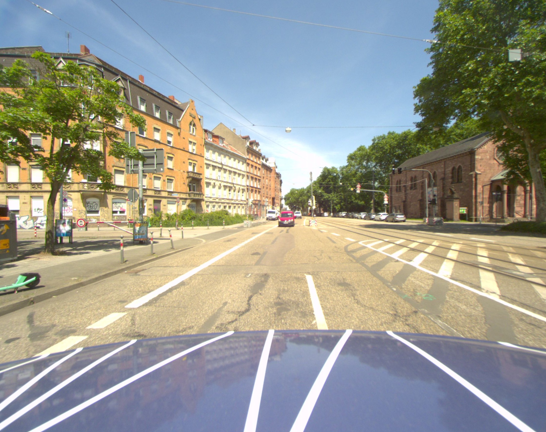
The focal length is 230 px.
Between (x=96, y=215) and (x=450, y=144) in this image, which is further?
(x=450, y=144)

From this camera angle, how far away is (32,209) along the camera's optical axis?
79.7 feet

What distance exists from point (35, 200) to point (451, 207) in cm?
4990

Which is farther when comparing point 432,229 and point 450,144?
point 450,144

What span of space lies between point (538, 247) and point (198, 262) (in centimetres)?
1357

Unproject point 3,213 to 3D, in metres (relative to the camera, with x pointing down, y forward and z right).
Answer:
(-0.07, 6.74, -8.01)

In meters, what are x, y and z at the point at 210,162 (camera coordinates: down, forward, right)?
(-9.91, 42.98, -11.79)

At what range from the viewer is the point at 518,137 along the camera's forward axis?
59.7ft

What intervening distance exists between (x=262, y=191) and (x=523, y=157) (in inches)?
1968

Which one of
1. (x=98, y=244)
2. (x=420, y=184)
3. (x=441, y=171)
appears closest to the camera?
(x=98, y=244)

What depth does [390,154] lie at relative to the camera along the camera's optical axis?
187 ft

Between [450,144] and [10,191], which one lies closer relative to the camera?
[10,191]

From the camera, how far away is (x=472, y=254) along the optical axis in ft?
26.6

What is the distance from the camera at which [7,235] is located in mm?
6699

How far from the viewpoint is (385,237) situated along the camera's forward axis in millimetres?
12964

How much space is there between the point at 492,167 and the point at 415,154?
24566 mm

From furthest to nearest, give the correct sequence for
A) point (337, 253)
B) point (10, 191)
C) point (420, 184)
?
point (420, 184), point (10, 191), point (337, 253)

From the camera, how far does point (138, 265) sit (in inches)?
295

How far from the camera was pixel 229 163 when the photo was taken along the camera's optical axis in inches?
1907

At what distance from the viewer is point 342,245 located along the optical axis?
1029cm

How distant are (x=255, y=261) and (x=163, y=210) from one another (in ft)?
96.3

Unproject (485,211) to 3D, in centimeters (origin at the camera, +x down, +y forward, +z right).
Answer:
(-62, 3075, 2812)

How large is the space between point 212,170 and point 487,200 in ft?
140
